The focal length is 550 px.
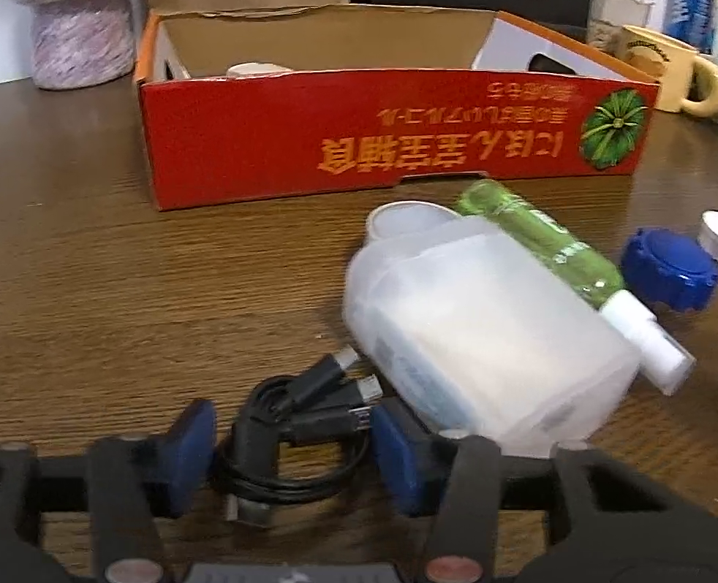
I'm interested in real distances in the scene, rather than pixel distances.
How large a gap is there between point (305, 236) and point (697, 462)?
0.650 ft

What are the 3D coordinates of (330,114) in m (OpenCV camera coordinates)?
(-0.013, -0.088, 0.261)

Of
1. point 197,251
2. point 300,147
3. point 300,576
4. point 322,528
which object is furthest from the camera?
point 300,147

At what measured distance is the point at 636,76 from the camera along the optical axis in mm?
331

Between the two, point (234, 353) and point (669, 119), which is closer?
point (234, 353)

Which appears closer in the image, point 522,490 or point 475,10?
point 522,490

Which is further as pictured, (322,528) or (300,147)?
(300,147)

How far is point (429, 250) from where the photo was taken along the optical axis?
183mm

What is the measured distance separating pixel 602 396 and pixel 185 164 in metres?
0.212

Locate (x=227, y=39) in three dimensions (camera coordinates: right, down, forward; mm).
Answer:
(-109, -217, 425)

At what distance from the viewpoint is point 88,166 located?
1.028ft

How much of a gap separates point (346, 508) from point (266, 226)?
0.508 feet

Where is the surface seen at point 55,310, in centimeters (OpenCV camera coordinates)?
(-12.8, 0.9, 20.6)

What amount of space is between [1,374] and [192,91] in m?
0.151

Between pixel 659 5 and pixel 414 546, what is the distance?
834mm

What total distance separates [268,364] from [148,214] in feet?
0.421

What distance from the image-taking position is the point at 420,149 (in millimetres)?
291

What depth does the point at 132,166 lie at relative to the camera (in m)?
0.312

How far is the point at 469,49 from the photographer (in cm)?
49.5

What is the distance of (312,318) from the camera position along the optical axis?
214mm

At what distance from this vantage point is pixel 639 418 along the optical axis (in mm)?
181

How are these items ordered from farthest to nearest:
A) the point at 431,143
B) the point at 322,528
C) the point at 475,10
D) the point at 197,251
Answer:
1. the point at 475,10
2. the point at 431,143
3. the point at 197,251
4. the point at 322,528

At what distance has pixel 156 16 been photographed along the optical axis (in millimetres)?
373
